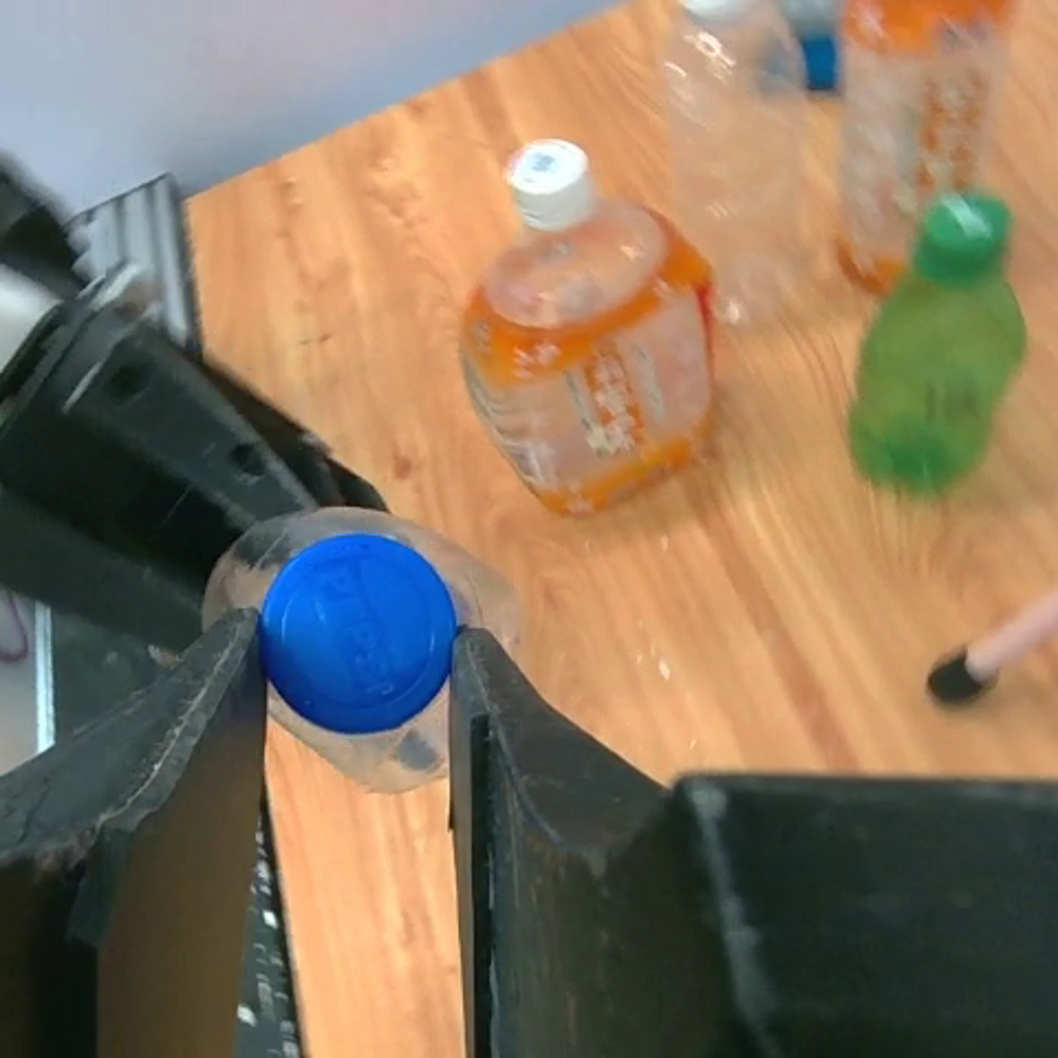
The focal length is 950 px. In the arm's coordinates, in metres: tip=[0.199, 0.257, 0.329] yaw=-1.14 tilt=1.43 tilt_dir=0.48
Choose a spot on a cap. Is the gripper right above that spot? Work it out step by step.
Cap: at (355, 605)
Spot straight below the gripper: (358, 637)
Offset right in the picture: about 0.006 m
Offset up in the picture: about -0.002 m
Picture right, in the arm's axes = (cos(yaw), sin(yaw)) = (cos(-1.14), sin(-1.14)) = (0.418, -0.909)
Picture up, in the arm's axes = (-sin(yaw), cos(yaw)) = (0.909, 0.418)
Move = offset right * picture right + offset up * picture up = 0.006 * (0.418, -0.909) + (-0.002) * (0.909, 0.418) = (0.001, -0.006) m
Target = tip + move = (0.199, 0.257) + (0.001, -0.006) = (0.200, 0.251) m
Distance to move = sqrt(0.001^2 + (-0.006)^2) = 0.006 m
Lined up (within 0.02 m)? 0.006 < 0.02, so yes
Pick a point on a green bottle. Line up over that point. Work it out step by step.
Green bottle: at (946, 336)
Spot straight below the gripper: (358, 637)
Offset right in the picture: about 0.169 m
Offset up in the picture: about 0.195 m
Picture right, in the arm's axes = (cos(yaw), sin(yaw)) = (cos(-1.14), sin(-1.14)) = (0.418, -0.909)
Picture up, in the arm's axes = (-sin(yaw), cos(yaw)) = (0.909, 0.418)
Move = offset right * picture right + offset up * picture up = 0.169 * (0.418, -0.909) + 0.195 * (0.909, 0.418) = (0.248, -0.072) m
Target = tip + move = (0.199, 0.257) + (0.248, -0.072) = (0.447, 0.185) m
Distance to move = sqrt(0.248^2 + (-0.072)^2) = 0.258 m
Lined up already (within 0.02 m)? 0.258 >= 0.02, so no
